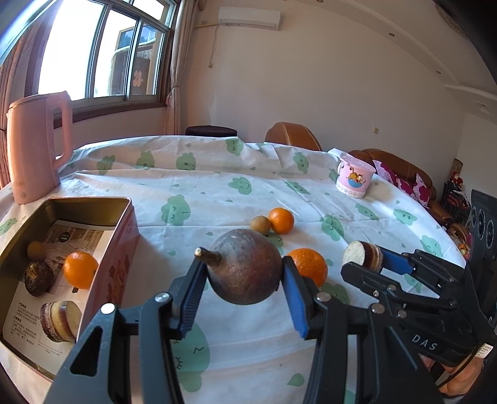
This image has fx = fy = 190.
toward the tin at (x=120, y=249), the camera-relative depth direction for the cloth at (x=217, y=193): closer
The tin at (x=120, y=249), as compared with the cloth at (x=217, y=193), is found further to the left in the image.
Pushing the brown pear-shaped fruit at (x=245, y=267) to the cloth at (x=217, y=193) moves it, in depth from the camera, farther
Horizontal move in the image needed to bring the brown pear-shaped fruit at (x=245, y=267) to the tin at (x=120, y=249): left.
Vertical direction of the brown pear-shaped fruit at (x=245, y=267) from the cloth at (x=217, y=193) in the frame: down
